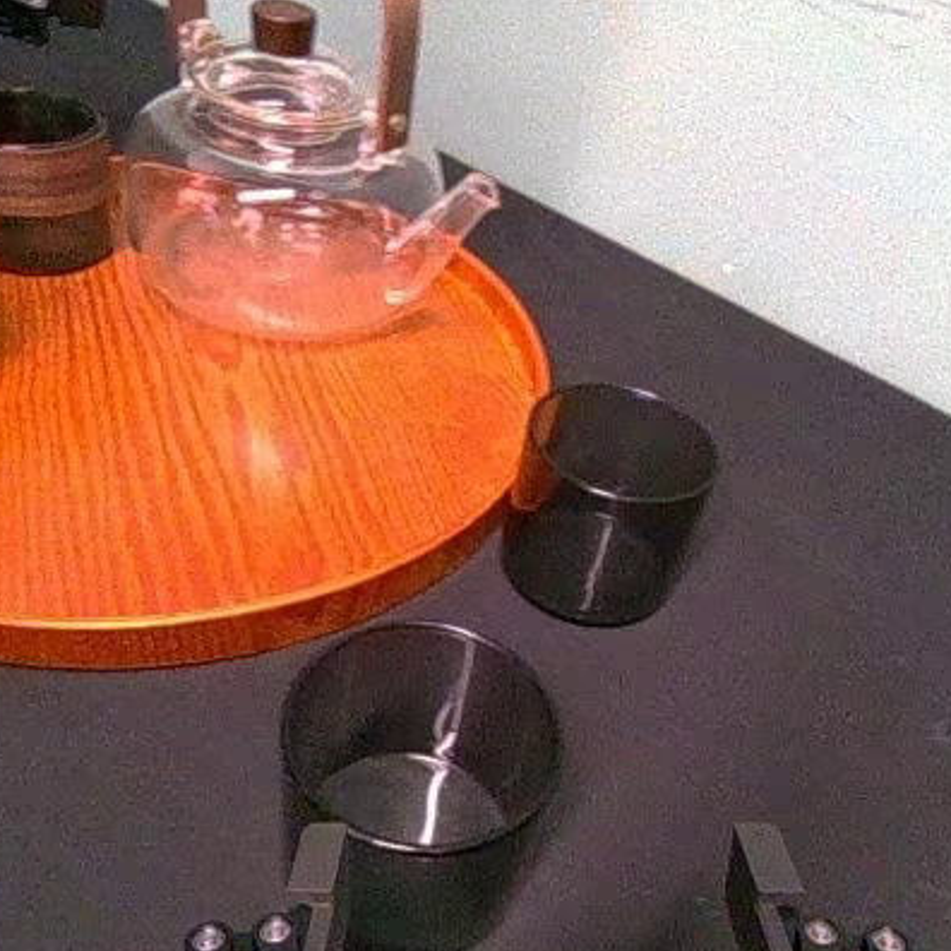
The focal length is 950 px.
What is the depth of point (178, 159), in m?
0.380
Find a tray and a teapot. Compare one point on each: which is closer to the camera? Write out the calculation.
Tray: pixel (157, 488), depth ≈ 33.7 cm
Teapot: pixel (286, 207), depth ≈ 37.7 cm
Comparison: 33.7 < 37.7
Closer to the camera: tray
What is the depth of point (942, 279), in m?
0.452
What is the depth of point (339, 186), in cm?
37.9
